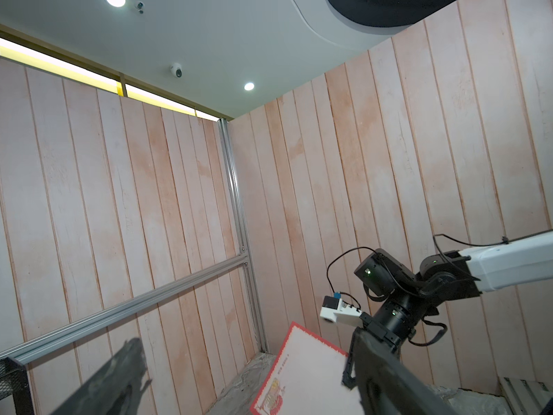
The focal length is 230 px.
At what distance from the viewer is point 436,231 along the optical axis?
69.9cm

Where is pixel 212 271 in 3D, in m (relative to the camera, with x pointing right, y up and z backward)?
(-0.230, -0.212, -0.798)

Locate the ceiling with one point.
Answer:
[211,43]

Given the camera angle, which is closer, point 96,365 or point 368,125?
point 96,365

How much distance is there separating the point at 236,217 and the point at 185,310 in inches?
15.44

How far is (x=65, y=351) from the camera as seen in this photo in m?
0.43

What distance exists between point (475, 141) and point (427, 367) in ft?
1.93

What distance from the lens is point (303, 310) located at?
0.88 metres

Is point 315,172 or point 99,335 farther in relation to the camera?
point 315,172

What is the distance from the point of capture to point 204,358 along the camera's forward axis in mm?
708

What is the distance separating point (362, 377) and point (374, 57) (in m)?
0.84

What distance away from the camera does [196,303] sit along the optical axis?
28.66 inches

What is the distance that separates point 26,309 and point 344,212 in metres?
0.83

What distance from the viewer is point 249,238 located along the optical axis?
0.97 meters

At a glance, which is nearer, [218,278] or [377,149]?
[377,149]

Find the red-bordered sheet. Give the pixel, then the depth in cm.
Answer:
[305, 367], 42.8 cm

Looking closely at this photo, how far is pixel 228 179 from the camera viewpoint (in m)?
0.96

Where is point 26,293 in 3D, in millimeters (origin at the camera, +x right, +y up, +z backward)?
(-484, -156, -392)

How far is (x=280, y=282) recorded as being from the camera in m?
0.91
